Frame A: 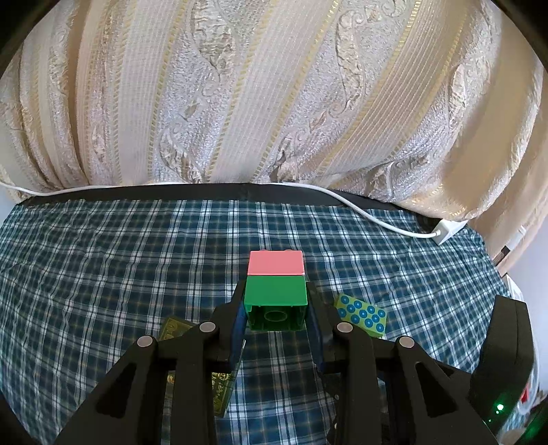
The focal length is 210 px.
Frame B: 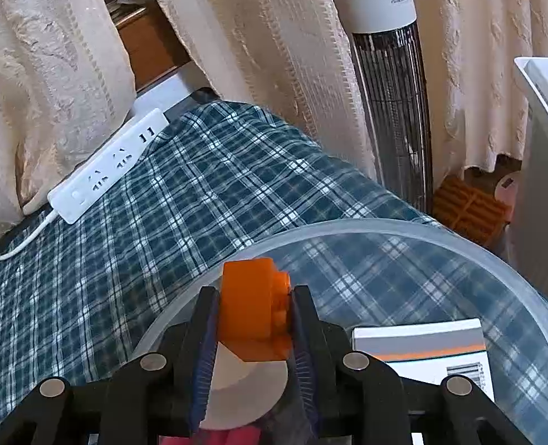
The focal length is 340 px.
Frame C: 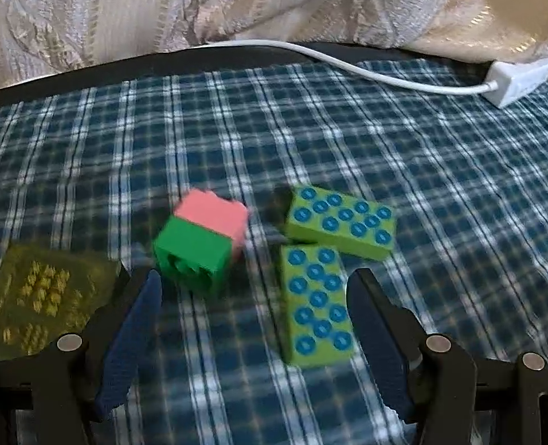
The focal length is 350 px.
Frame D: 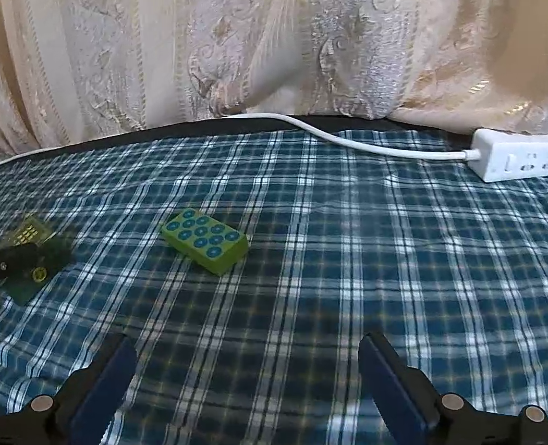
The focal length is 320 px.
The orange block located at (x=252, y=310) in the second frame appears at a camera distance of 11.5 cm.
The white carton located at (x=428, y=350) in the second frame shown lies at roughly 13.3 cm from the camera.
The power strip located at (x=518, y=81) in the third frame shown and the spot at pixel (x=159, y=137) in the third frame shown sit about 36.6 cm from each other.
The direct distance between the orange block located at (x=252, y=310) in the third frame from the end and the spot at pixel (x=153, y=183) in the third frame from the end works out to 28.2 cm.
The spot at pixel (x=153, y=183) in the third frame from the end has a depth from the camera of 35.8 cm.
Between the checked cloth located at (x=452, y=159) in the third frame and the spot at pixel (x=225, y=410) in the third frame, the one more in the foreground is the spot at pixel (x=225, y=410) in the third frame.
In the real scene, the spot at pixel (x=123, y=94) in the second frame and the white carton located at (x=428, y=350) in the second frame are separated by 39.6 cm, point to point.
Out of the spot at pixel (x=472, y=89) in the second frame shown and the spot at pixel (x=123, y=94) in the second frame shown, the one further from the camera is the spot at pixel (x=472, y=89) in the second frame shown.
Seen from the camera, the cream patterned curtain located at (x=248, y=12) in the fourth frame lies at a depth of 29.5 cm.
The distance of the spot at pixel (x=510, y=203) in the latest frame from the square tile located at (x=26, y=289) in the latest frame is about 41.6 cm.
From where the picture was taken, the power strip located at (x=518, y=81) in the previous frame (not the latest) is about 29.5 cm away.
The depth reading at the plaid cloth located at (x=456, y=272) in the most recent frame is 18.9 cm.
